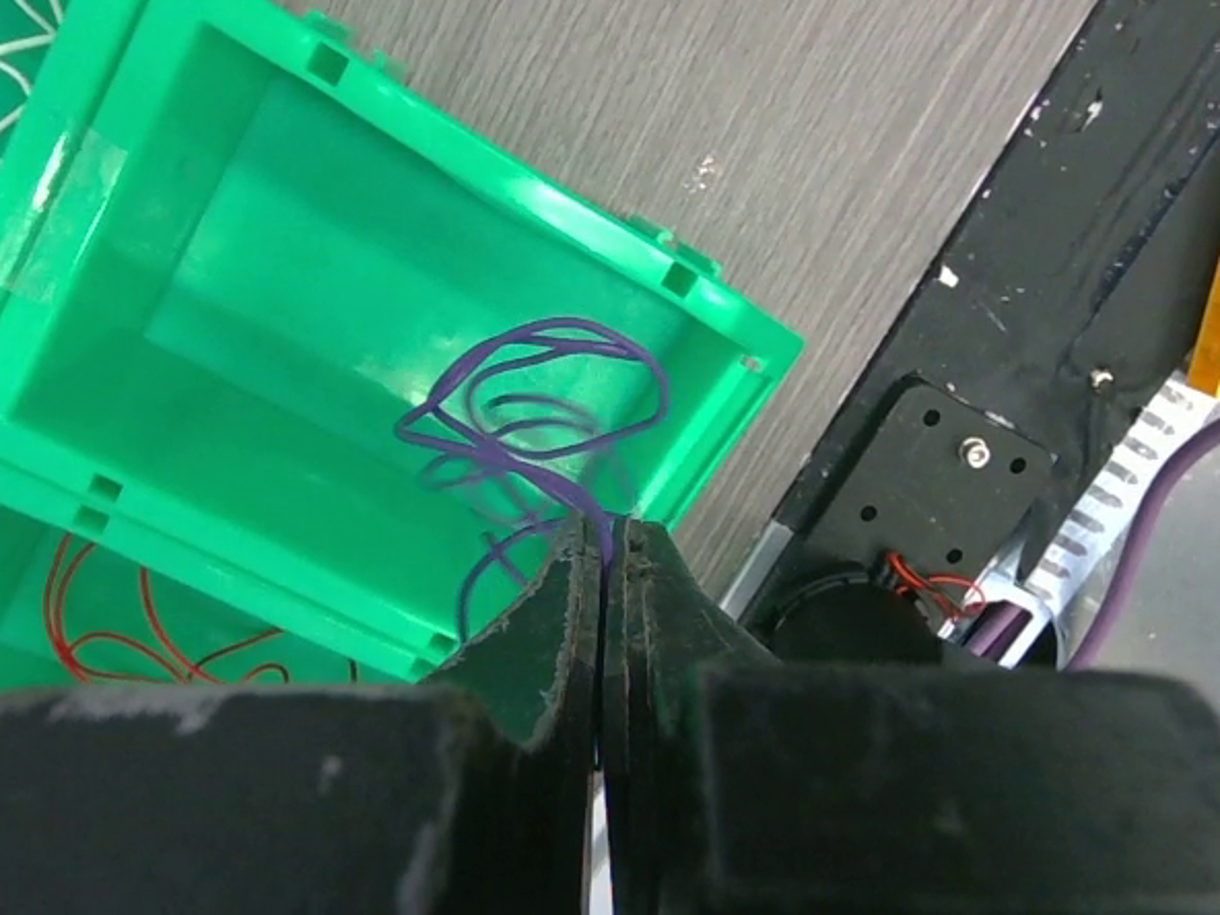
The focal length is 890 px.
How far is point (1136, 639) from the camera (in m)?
0.36
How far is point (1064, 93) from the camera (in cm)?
28.4
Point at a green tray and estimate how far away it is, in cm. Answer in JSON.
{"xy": [297, 240], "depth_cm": 26.7}
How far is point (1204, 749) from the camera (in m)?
0.03
